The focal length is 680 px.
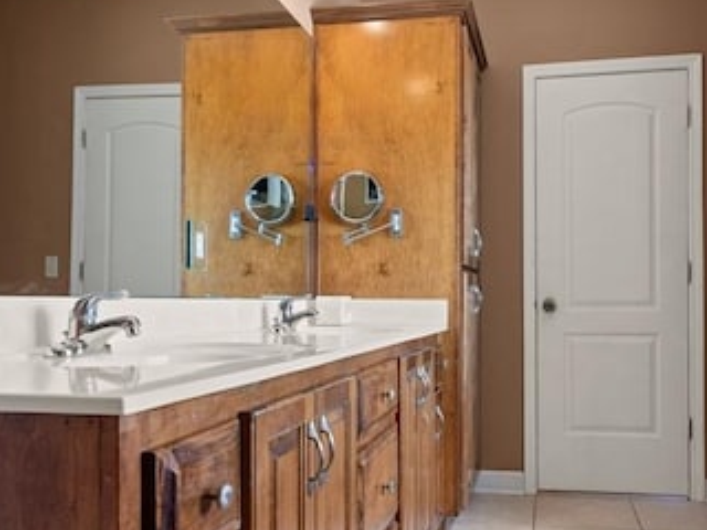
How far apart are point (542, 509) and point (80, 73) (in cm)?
232

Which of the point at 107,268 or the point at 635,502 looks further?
the point at 635,502

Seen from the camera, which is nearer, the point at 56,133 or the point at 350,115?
the point at 56,133

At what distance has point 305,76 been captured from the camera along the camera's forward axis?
2.67m

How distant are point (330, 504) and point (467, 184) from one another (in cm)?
175

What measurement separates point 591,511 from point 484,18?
2248 mm

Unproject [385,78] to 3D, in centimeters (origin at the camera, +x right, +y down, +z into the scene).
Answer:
(14, -72, 267)

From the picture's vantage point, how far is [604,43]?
9.88ft

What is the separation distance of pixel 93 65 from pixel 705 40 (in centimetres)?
258

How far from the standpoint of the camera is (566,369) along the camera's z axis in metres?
2.97

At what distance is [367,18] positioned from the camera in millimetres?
2708

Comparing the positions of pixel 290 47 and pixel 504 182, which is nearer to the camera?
pixel 290 47

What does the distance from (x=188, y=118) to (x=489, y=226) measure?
1.67 meters

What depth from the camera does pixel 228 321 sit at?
75.4 inches

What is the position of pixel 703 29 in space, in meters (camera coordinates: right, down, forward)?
(1.55, -1.04, 2.90)

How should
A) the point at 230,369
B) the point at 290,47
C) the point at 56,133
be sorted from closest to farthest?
the point at 230,369 < the point at 56,133 < the point at 290,47

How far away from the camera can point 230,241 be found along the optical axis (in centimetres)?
212

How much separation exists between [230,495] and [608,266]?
8.20 feet

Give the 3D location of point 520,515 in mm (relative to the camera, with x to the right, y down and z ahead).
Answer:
(684, 1023, 2654)

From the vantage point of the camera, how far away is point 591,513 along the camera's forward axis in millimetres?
2637

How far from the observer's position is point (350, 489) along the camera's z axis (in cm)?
127

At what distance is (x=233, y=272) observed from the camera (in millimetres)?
2092

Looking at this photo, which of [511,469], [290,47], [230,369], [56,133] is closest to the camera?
[230,369]
